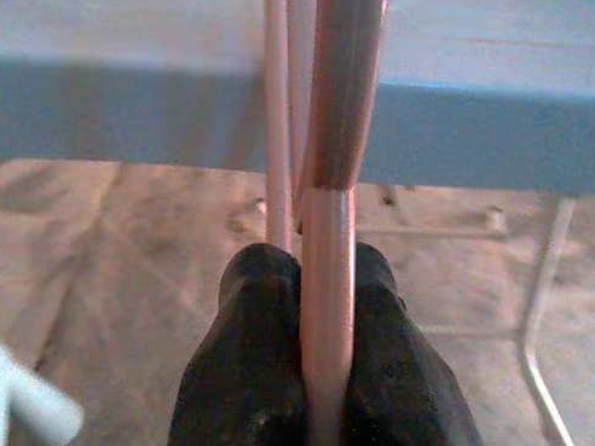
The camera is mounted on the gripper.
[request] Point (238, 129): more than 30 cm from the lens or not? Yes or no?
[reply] No
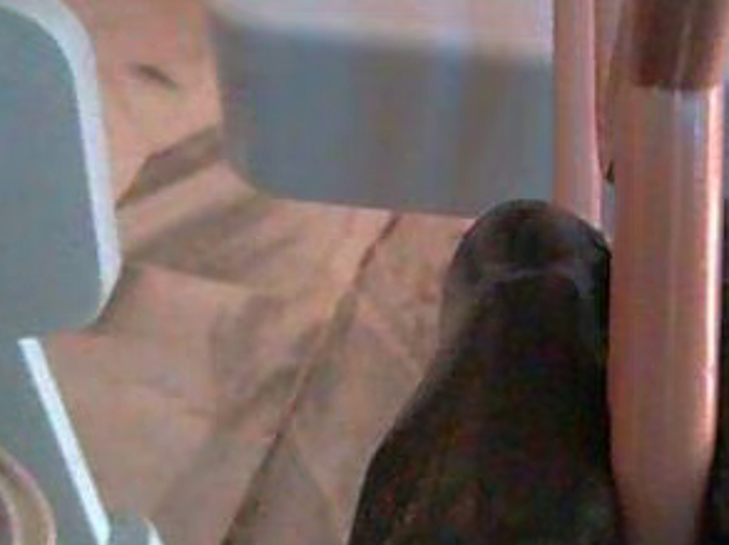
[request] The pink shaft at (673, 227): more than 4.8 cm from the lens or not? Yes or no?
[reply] Yes
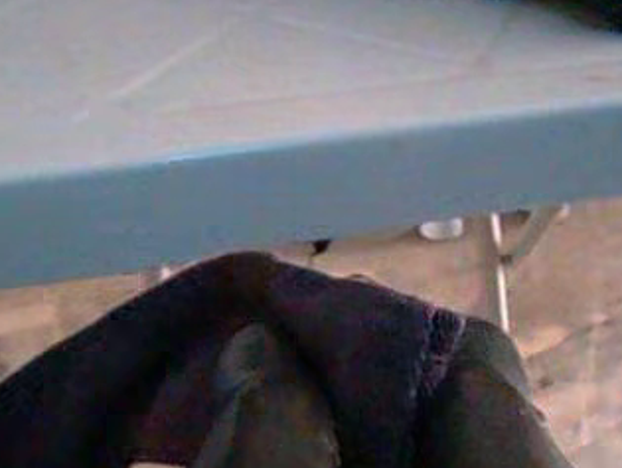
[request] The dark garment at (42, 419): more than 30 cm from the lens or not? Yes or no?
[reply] No
